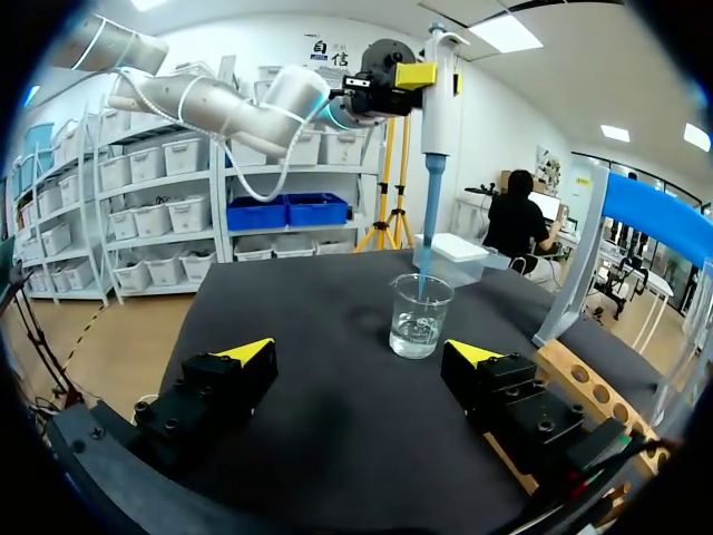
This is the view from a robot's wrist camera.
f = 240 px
Operator: Check: pixel column 330, row 182 nearer than 4000 mm to camera? Yes or no?
Robot: yes
Operator: How much farther from the viewer is pixel column 306, row 358 than pixel column 430, row 132 (millimeters)? No need to be exact.
Robot: about 64 mm
Operator: Need the farther of pixel column 371, row 201 and pixel column 468, row 313 from the camera.
Robot: pixel column 371, row 201
Operator: Which is the closer of the two, pixel column 222, row 206 or pixel column 399, row 340?
Robot: pixel column 399, row 340
Operator: Measure pixel column 222, row 206 to pixel column 306, row 358, straight line. In millimeters, please. No need to be exact.
Robot: about 1491 mm
